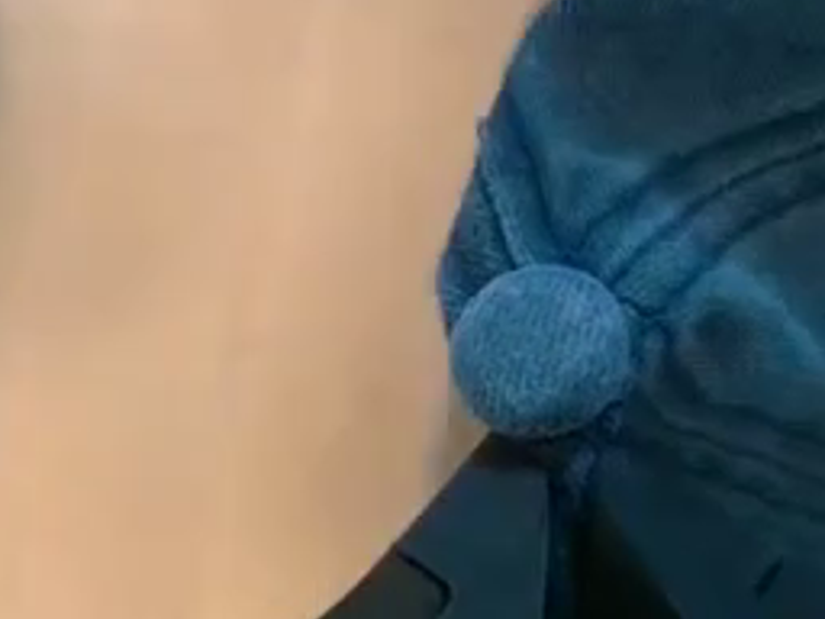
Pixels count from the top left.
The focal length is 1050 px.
Question: Is the fabric button located at 543,353's width bigger than 4 centimetres? True or false?
Answer: false

